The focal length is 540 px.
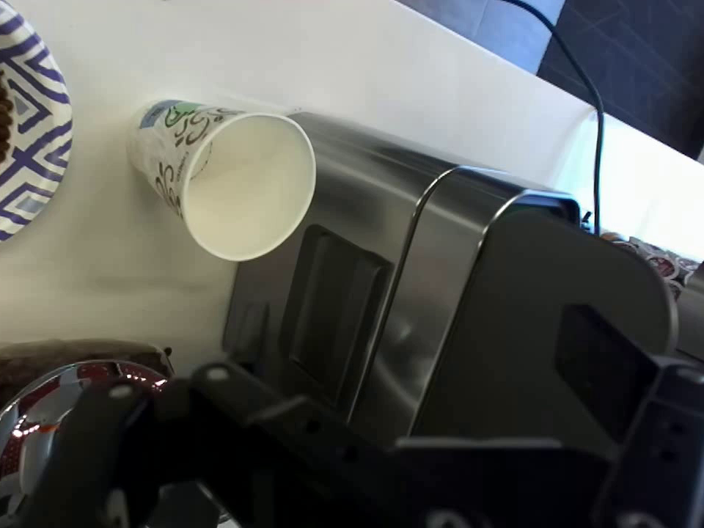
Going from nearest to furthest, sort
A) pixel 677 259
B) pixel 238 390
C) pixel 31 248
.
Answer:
pixel 238 390 < pixel 31 248 < pixel 677 259

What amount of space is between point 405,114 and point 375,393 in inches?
11.21

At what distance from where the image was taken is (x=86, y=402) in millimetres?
100

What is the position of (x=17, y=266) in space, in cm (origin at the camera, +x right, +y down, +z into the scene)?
(-21.8, 0.2, 33.5)

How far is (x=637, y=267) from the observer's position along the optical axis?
226mm

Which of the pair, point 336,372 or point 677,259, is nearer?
point 336,372

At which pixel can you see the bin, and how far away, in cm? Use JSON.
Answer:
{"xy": [380, 169], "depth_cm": 34.9}

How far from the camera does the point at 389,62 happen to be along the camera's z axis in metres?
0.478

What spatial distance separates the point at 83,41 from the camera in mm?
310

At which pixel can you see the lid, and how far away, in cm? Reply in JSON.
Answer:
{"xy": [519, 292], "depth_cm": 27.4}

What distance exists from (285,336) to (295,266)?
0.181 feet

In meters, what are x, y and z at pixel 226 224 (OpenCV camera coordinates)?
(-0.080, -0.025, 0.338)

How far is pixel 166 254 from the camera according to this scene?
40.5 cm

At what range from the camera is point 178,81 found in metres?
0.359

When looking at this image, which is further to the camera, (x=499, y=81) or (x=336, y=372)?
(x=499, y=81)

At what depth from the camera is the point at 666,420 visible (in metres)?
0.098

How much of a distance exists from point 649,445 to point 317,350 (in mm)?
301

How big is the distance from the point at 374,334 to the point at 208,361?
0.199 meters

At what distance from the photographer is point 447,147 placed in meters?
0.584
